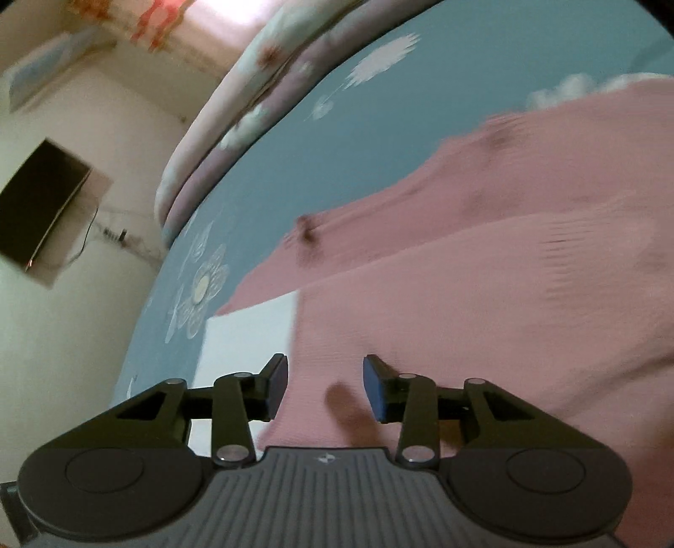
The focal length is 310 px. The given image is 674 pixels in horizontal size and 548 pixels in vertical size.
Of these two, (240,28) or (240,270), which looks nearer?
(240,270)

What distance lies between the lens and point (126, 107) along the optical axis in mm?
1670

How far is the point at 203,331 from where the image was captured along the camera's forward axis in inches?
16.09

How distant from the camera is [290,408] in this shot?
7.52 inches

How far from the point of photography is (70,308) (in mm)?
1217

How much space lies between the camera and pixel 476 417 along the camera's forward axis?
0.07 meters

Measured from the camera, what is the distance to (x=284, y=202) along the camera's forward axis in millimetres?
390

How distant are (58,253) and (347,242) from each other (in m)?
1.74

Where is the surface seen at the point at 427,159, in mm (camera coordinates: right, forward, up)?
(77, 216, 98)

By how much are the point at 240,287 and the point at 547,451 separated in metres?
0.31

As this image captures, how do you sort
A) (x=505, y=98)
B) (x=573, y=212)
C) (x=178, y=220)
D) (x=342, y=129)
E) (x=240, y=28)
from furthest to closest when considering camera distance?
(x=240, y=28)
(x=178, y=220)
(x=342, y=129)
(x=505, y=98)
(x=573, y=212)

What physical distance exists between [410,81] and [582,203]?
0.28m

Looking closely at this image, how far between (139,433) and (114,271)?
5.807 ft

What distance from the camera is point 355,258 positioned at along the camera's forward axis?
221 mm

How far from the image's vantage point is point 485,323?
130 mm

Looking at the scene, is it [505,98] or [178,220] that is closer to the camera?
[505,98]

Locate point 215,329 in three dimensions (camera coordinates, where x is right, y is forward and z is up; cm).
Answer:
(-11.5, 31.7, -4.3)

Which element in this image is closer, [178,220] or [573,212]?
[573,212]

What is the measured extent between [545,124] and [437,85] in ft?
0.52

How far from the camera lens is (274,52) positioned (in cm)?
57.4

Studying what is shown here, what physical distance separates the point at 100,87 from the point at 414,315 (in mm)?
2667

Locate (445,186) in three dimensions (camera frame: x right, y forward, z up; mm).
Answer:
(78, 187, 66)

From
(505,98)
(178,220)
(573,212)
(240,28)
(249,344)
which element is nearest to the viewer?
(573,212)
